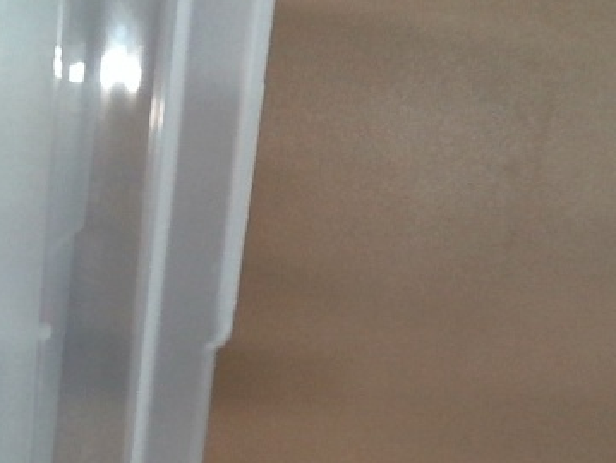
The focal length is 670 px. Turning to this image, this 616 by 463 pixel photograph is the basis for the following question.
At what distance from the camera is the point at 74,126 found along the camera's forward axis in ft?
0.94

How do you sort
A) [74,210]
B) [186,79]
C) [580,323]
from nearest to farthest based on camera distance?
[186,79]
[74,210]
[580,323]

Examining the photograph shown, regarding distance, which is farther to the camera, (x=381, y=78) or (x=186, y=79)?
(x=381, y=78)

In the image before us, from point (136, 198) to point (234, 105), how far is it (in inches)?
4.04

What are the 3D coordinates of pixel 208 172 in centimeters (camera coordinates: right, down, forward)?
(-3.2, -1.8, 21.1)

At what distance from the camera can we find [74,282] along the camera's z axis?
296 millimetres

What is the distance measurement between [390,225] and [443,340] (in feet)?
0.20

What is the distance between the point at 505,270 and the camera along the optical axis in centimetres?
31.2

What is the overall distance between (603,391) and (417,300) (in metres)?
0.10

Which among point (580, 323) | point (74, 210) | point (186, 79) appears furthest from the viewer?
point (580, 323)

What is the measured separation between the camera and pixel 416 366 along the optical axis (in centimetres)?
31.5

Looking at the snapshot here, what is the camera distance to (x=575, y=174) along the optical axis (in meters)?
0.31

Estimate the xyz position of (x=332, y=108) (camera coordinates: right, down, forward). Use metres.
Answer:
(0.010, -0.053, 0.299)

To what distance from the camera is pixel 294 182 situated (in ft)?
0.99

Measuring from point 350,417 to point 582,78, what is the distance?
184 mm

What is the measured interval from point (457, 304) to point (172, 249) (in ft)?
0.50

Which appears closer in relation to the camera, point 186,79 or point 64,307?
point 186,79

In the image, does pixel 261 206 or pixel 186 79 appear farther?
pixel 261 206

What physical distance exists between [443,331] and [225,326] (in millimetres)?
126

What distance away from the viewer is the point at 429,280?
0.31 metres

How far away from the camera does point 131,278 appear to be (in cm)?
29.8

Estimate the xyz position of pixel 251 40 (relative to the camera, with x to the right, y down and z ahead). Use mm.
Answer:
(-18, -58, 208)

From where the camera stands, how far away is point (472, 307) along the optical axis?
1.027 feet
